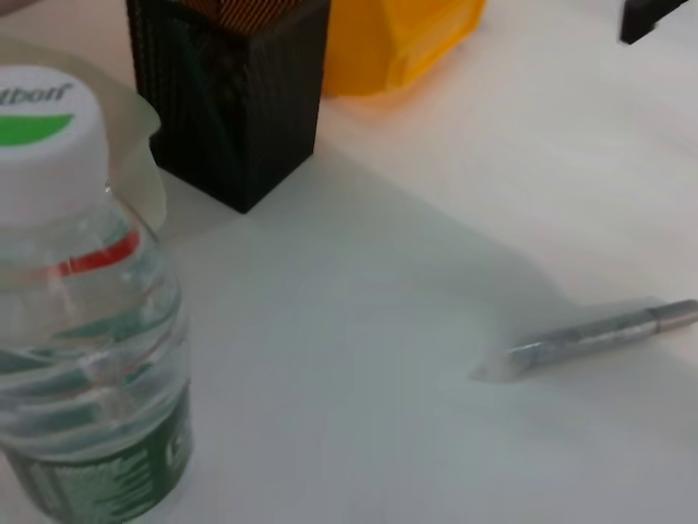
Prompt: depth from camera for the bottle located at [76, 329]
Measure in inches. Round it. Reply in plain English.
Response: Measured from the camera, the bottle located at [76, 329] is 6 inches away.

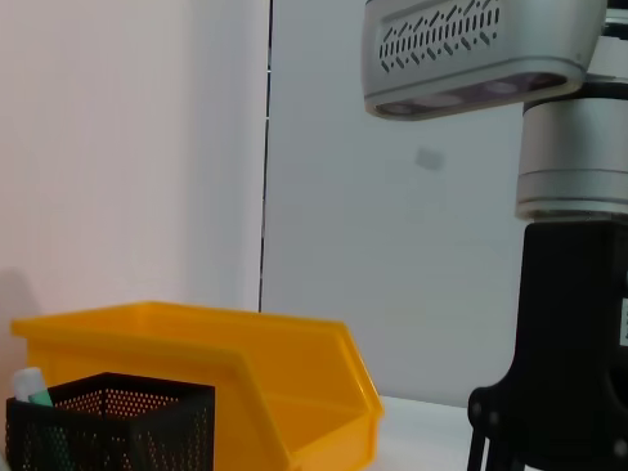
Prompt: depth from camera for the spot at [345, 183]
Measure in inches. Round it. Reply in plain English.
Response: Measured from the camera, the spot at [345, 183] is 34 inches away.

